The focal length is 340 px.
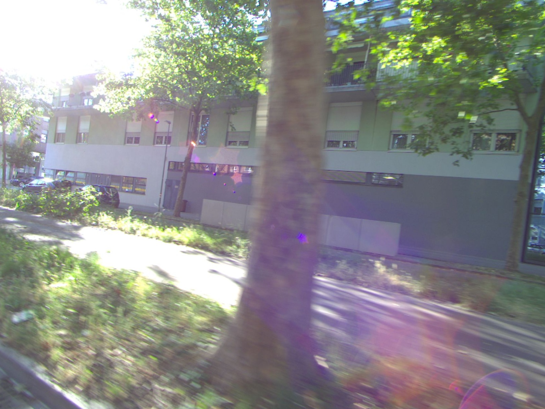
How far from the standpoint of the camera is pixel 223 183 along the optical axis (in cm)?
2445

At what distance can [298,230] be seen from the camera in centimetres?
224

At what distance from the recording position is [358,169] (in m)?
20.0

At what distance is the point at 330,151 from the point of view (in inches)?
88.5

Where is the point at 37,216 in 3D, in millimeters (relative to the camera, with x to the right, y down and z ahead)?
(-7706, 391, 10618)

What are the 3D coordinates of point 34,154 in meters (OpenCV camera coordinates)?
(-39.03, -7.87, 53.28)

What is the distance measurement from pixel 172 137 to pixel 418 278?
78.3 feet

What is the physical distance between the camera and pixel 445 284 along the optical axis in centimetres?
655

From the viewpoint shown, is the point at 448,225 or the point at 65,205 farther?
the point at 448,225

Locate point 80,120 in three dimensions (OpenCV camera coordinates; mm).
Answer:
(-19582, -8215, 33487)

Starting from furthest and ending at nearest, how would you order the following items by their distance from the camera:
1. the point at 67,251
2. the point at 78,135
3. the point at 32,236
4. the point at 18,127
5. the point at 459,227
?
the point at 78,135 > the point at 18,127 > the point at 459,227 > the point at 32,236 > the point at 67,251

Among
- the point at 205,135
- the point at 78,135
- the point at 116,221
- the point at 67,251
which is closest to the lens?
the point at 67,251

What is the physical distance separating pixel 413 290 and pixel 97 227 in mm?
8592

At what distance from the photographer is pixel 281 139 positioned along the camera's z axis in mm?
2211

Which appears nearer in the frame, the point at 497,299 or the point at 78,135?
the point at 497,299

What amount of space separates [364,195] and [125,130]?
72.7 ft

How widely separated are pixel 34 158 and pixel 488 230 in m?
53.9

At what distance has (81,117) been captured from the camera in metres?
33.5

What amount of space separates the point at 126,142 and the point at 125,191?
169 inches

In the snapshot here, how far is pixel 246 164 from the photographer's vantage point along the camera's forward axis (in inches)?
930

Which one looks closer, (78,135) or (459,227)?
(459,227)

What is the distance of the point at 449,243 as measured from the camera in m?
17.6

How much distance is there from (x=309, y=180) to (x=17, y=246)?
6.10 m
